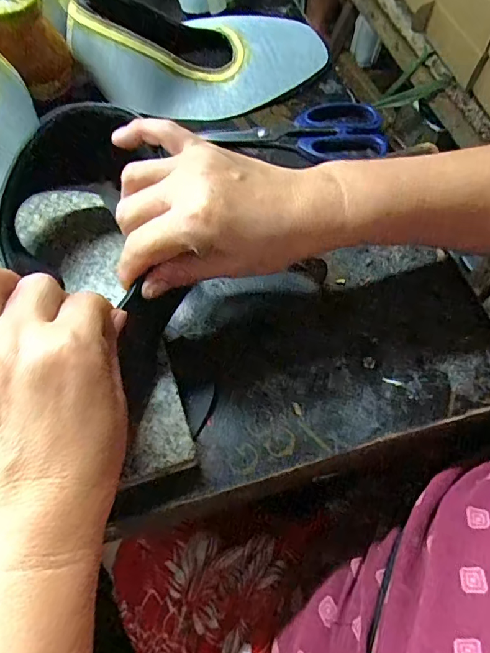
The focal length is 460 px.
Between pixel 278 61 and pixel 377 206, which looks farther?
pixel 278 61

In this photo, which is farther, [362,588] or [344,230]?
[362,588]

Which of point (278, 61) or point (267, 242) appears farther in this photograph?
point (278, 61)

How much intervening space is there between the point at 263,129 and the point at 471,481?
328mm

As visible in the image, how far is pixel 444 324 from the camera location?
329mm

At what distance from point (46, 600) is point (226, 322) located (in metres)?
0.20

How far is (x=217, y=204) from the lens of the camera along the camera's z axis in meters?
0.23

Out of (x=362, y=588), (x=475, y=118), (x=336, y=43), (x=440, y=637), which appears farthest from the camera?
(x=336, y=43)

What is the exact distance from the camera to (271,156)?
16.19 inches

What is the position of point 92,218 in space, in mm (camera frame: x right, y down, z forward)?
(-116, -82, 345)

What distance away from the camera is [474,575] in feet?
0.81

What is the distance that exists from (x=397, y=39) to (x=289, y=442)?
1.15 meters

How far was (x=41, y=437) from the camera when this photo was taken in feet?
0.58

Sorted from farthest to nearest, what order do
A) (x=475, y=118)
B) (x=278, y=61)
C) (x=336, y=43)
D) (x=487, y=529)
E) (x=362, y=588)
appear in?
(x=336, y=43) > (x=475, y=118) > (x=278, y=61) > (x=362, y=588) > (x=487, y=529)

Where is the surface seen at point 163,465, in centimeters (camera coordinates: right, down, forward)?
(-4.6, 7.8, 25.9)

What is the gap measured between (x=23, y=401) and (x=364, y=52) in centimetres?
196.2

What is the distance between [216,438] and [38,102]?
32.9 cm

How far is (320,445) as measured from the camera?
0.29 m

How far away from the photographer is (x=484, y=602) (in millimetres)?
234

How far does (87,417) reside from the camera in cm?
18.5

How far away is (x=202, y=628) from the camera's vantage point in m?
0.38

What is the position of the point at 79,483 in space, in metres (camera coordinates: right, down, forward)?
(-0.064, 0.061, 0.178)

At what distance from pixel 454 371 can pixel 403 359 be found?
35 millimetres
